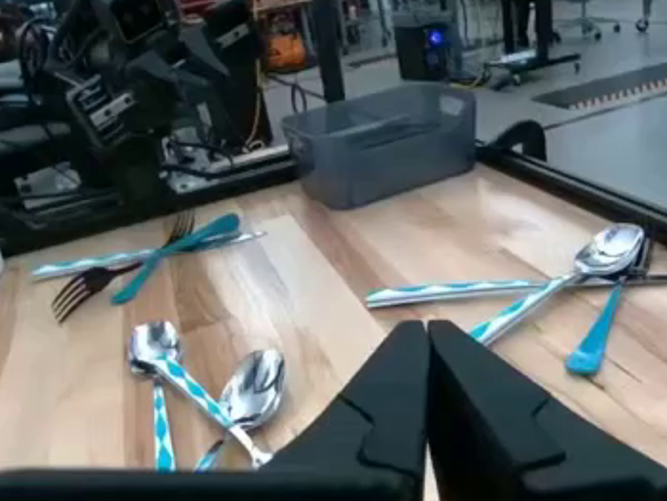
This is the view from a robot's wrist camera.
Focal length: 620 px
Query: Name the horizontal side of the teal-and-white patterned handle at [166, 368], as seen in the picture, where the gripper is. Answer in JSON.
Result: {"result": "right"}
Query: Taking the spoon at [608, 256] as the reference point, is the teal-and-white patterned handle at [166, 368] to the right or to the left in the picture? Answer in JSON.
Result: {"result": "left"}
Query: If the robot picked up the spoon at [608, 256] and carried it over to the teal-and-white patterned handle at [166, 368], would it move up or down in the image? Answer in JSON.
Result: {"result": "down"}
